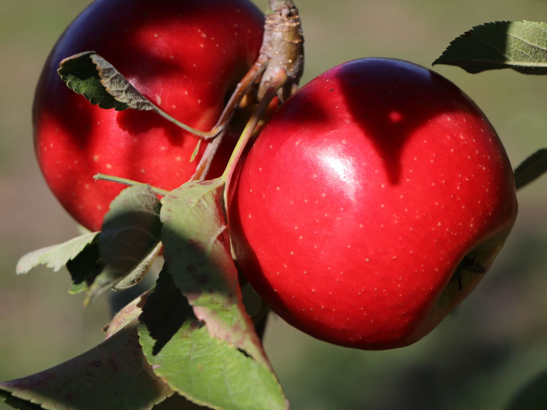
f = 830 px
Depth reading at the sunlit leaf at (54,253), in centimeters? No need to be exact.
22cm
Ranking pixel (105,33) and the green leaf at (206,262) by distance from the camera, which comes out farther?
Pixel (105,33)
distance camera the ripe red apple at (372,204)
In centimeters, please. No need to be exact.
21cm
the depth at pixel (422,294), in centimeters? No need to be exact.
22cm
Depth to pixel (192,290), please. In centimeters, please. No need to be exact.
20cm
